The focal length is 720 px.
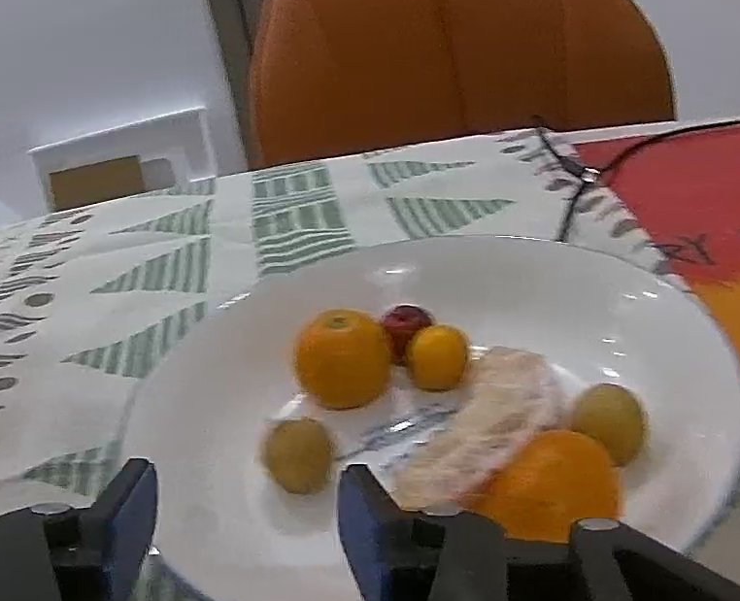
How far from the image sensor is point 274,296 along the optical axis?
30.2 cm

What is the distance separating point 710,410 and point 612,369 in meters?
0.053

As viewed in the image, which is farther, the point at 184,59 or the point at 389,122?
the point at 184,59

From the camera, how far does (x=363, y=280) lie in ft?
1.020

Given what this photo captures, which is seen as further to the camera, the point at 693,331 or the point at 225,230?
the point at 225,230

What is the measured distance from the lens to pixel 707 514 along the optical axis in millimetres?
163

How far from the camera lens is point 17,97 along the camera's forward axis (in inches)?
63.52

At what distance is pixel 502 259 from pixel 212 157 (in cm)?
152.5

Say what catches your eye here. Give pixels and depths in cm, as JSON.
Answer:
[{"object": "small orange fruit", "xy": [436, 355], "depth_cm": 27.1}, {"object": "peeled segment", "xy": [475, 429], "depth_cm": 23.4}, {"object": "plate", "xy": [699, 332], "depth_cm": 23.3}]

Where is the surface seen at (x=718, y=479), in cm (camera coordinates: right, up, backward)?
(9.6, -4.7, -17.6)

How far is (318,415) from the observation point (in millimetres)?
276

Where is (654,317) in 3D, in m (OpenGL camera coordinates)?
(0.105, -0.006, -0.253)

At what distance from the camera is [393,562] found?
92 mm

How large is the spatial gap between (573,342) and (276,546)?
5.32 inches

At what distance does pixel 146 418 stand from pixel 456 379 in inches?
4.53

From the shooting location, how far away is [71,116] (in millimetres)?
1655

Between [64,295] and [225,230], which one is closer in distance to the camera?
[64,295]

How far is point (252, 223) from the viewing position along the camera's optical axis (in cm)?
45.6
